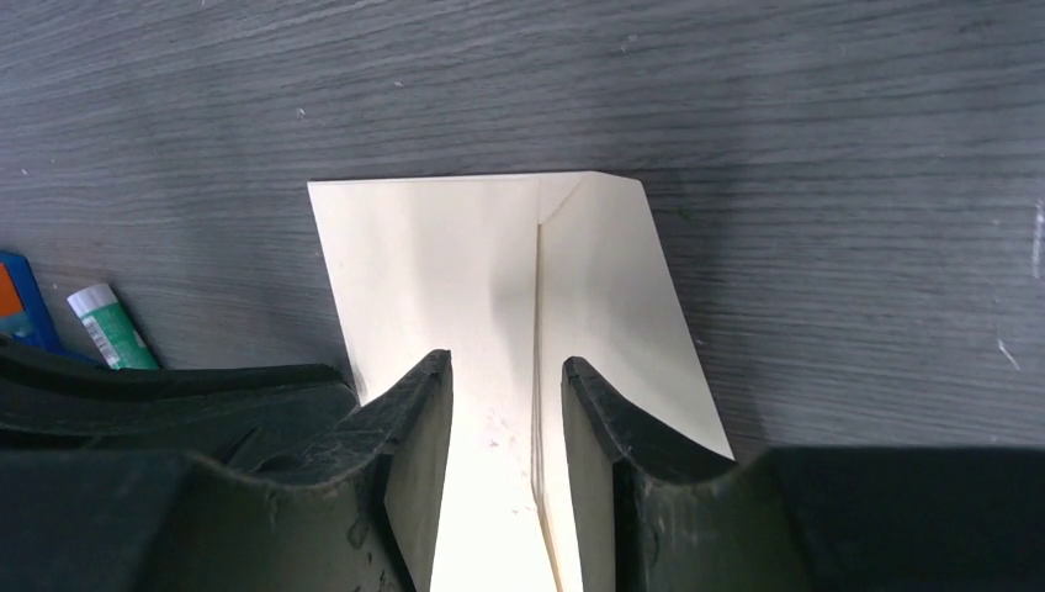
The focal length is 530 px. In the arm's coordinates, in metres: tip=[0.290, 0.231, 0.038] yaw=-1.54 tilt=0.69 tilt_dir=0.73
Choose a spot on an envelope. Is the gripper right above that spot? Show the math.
Envelope: at (502, 268)
Going straight down, the gripper lands at: (544, 333)
Offset right in the picture ~ -0.014 m
Offset up in the picture ~ 0.019 m
Picture right, in the arm's axes = (cos(yaw), sin(yaw)) = (cos(-1.54), sin(-1.54)) = (0.031, -1.000)
Picture up, in the arm's axes = (-sin(yaw), cos(yaw)) = (1.000, 0.031)
Move = offset right * picture right + offset up * picture up = -0.014 * (0.031, -1.000) + 0.019 * (1.000, 0.031) = (0.019, 0.015) m
Target = tip + move = (0.290, 0.231) + (0.019, 0.015) = (0.309, 0.246) m
Distance to move = sqrt(0.019**2 + 0.015**2) = 0.024 m
Lined up (within 0.02 m)? 0.024 >= 0.02, so no
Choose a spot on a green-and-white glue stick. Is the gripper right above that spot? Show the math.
Green-and-white glue stick: at (96, 305)
Going straight down, the gripper lands at: (544, 333)
Offset right in the picture ~ -0.256 m
Offset up in the picture ~ -0.032 m (as if seen from straight overhead; perspective puts the point's pixel above the landing spot)
Picture right, in the arm's axes = (cos(yaw), sin(yaw)) = (cos(-1.54), sin(-1.54)) = (0.031, -1.000)
Picture up, in the arm's axes = (-sin(yaw), cos(yaw)) = (1.000, 0.031)
Move = offset right * picture right + offset up * picture up = -0.256 * (0.031, -1.000) + (-0.032) * (1.000, 0.031) = (-0.040, 0.255) m
Target = tip + move = (0.290, 0.231) + (-0.040, 0.255) = (0.250, 0.486) m
Distance to move = sqrt((-0.040)**2 + 0.255**2) = 0.258 m
Lined up (within 0.02 m)? 0.258 >= 0.02, so no
